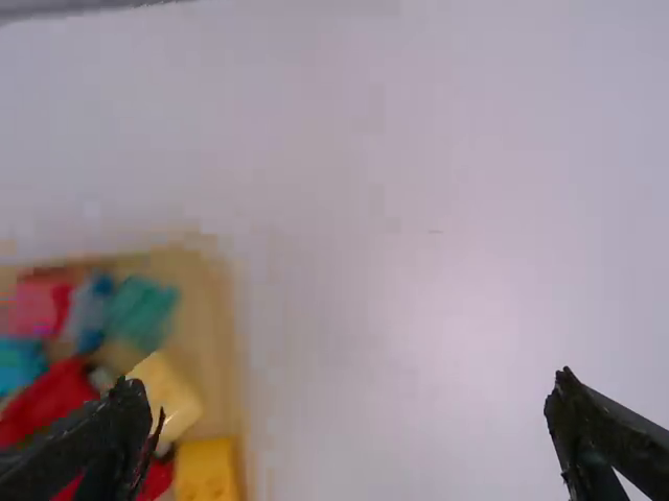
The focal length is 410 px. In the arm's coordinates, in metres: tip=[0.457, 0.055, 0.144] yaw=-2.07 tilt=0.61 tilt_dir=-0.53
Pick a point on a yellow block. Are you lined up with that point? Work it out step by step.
Yellow block: pixel (205, 461)
Going straight down, the gripper lands at: (339, 347)
Error right in the picture ~ -0.078 m
Error up in the picture ~ -0.063 m
Picture right, in the arm's axes = (cos(yaw), sin(yaw)) = (cos(-2.07), sin(-2.07)) = (-0.479, -0.878)
Picture up, in the arm's axes = (-sin(yaw), cos(yaw)) = (0.878, -0.479)
Move = error right * picture right + error up * picture up = -0.078 * (-0.479, -0.878) + (-0.063) * (0.878, -0.479) = (-0.018, 0.099) m
Goal = tip + move = (0.457, 0.055) + (-0.018, 0.099) = (0.439, 0.154) m
Length of the move = sqrt((-0.018)**2 + 0.099**2) = 0.101 m
Lined up (within 0.02 m)? 0.101 >= 0.02, so no
